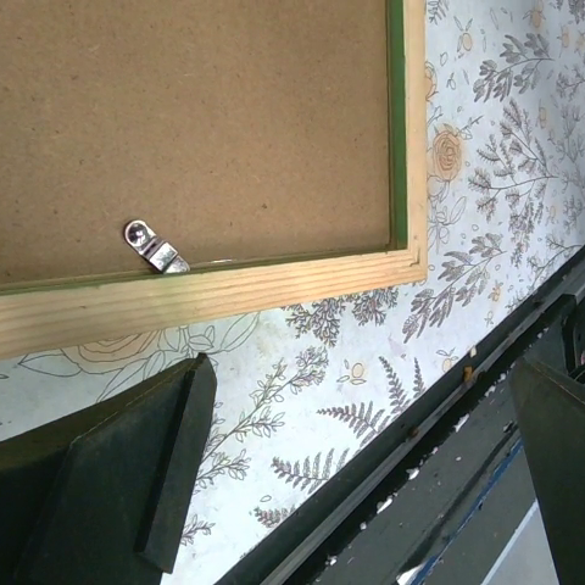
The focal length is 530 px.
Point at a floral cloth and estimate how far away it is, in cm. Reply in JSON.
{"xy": [547, 70], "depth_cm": 35.7}
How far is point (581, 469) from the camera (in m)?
0.10
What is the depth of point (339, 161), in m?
0.21
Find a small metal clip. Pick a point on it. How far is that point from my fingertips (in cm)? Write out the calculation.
Where the fingertips would meet: pixel (361, 364), depth: about 14.9 cm
Small metal clip: pixel (145, 243), depth: about 15.8 cm
Ahead = object depth - fingertip depth = 15.8 - 14.9 = 0.9 cm
Right of the fingertips: about -6.6 cm
Down from the fingertips: about -3.5 cm
Distance = sqrt(ahead^2 + right^2 + down^2) = sqrt(0.9^2 + (-6.6)^2 + (-3.5)^2) = 7.5 cm
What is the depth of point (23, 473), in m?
0.07
